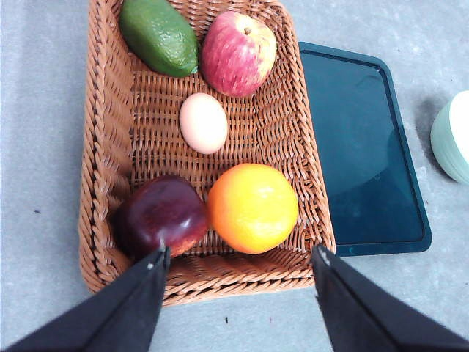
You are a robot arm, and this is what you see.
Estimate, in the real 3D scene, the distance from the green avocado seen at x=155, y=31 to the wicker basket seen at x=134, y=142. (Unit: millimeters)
100
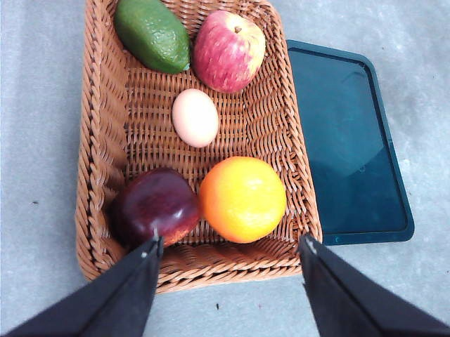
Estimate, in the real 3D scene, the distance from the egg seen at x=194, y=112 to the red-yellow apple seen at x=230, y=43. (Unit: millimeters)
72
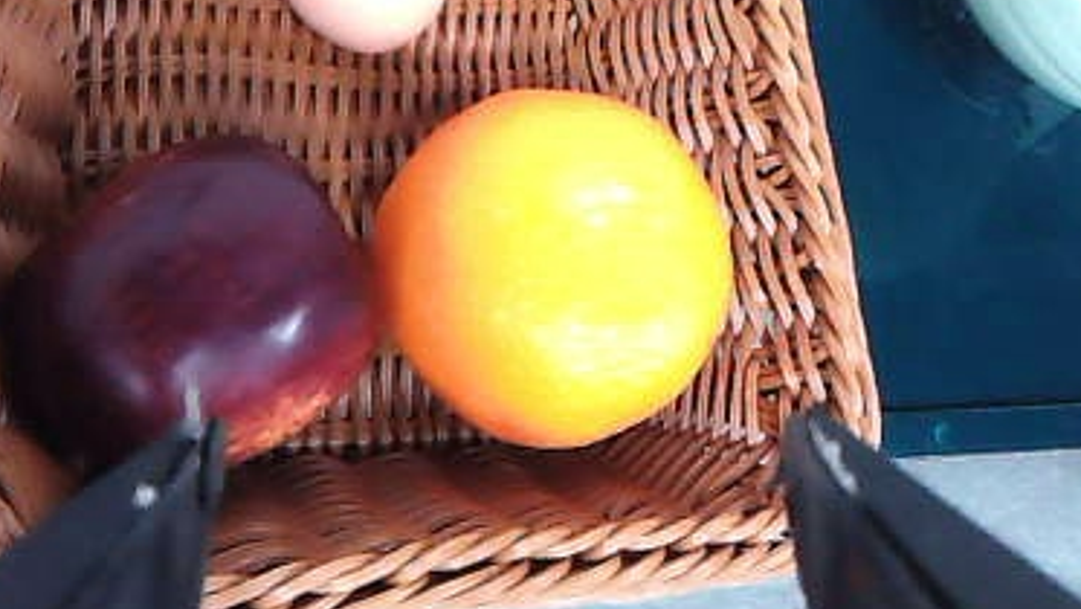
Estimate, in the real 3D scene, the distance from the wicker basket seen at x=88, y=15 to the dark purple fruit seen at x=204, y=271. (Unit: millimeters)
96
